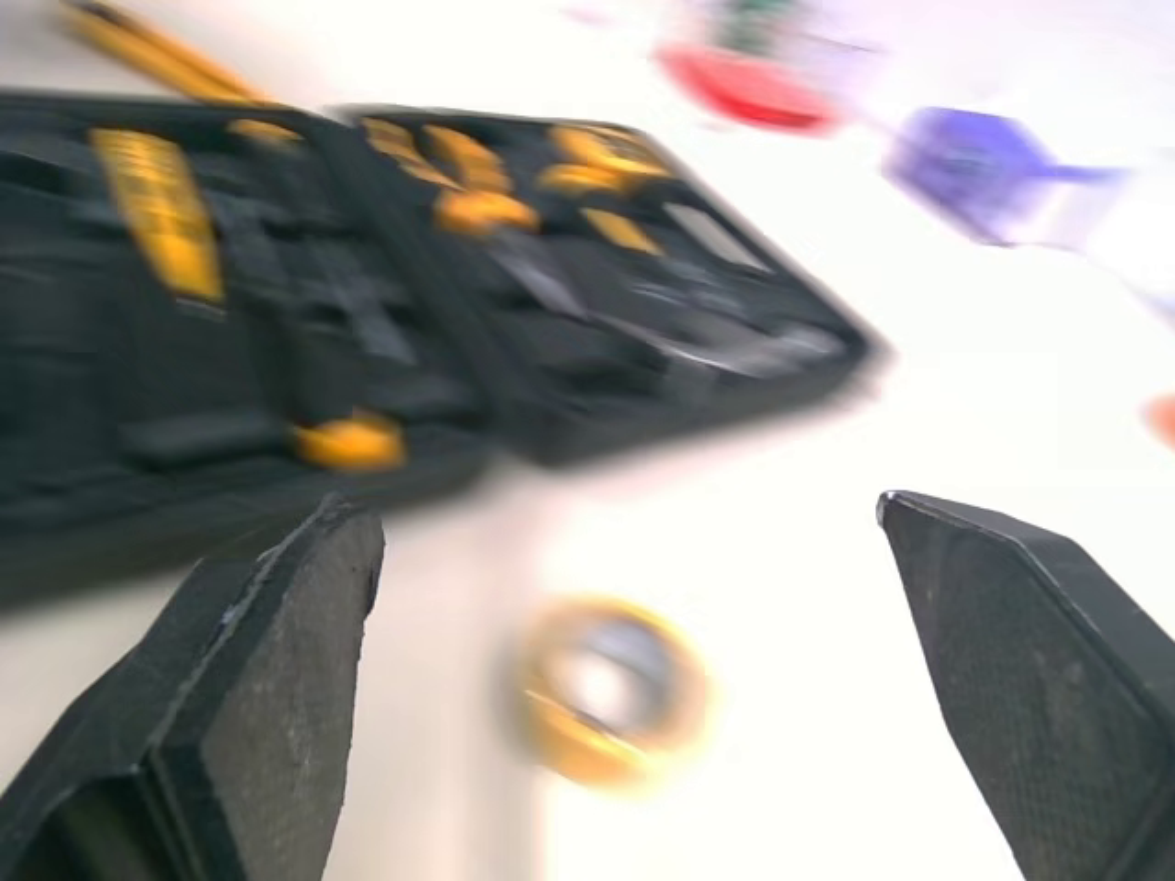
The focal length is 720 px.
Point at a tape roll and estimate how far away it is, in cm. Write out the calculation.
Location: (617, 735)
Endpoints: (615, 601), (615, 784)
Span in pixels = 784 - 601 = 183 px
Real span ≈ 4.4 cm
Distance from the camera = focal length * real span / span in pixels = 720 * 4.4 / 183 = 17.3 cm
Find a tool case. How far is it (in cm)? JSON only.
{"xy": [581, 390], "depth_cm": 24.6}
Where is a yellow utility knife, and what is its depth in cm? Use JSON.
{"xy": [149, 173], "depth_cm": 27.4}
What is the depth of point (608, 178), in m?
0.374
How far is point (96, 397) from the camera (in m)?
0.191
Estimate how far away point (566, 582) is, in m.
0.199
